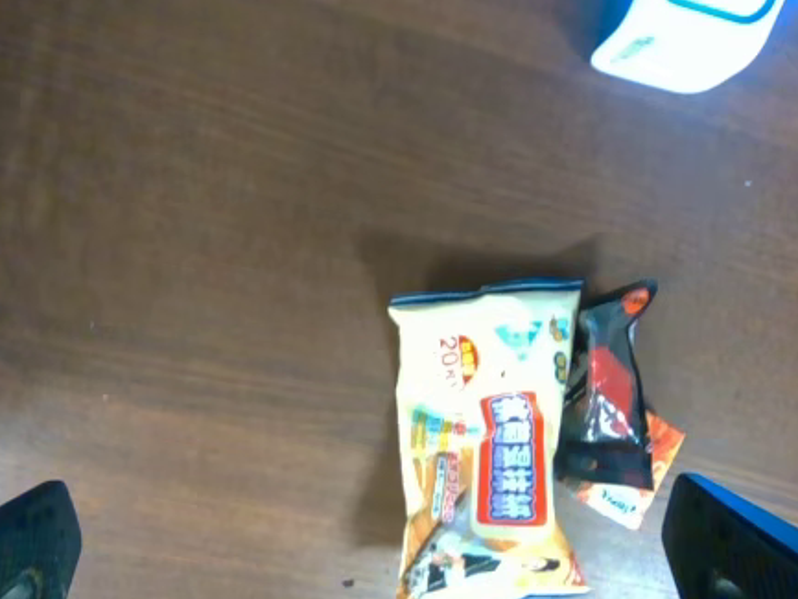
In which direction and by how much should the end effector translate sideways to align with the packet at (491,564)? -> Right 0.070 metres
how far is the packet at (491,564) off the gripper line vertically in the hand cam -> Down 0.232 metres
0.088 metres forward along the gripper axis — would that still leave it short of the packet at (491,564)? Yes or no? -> Yes
